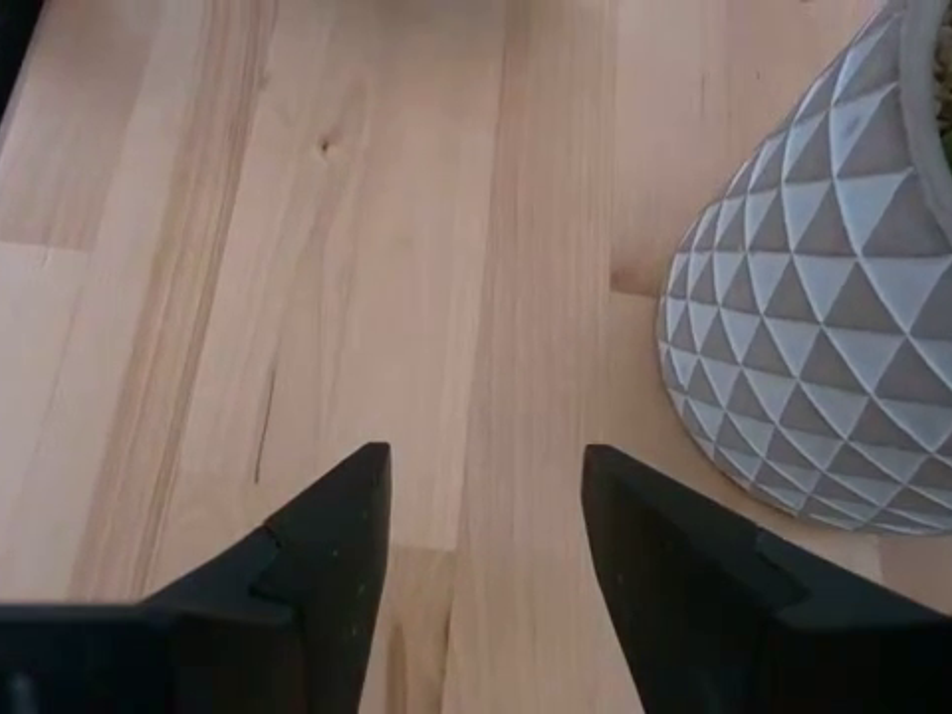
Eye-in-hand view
### Which way should I jog the tool to line it up with the plant pot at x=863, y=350, left or right? Format: JSON
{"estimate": "right"}

### After a 2cm push forward along its pointing axis, is the end effector still shy of the plant pot? Format: JSON
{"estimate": true}

### What vertical correction in the tool frame aligns the tool tip with the plant pot? Measure in centimeters. Format: JSON Count down as positive.
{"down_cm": -1.0}

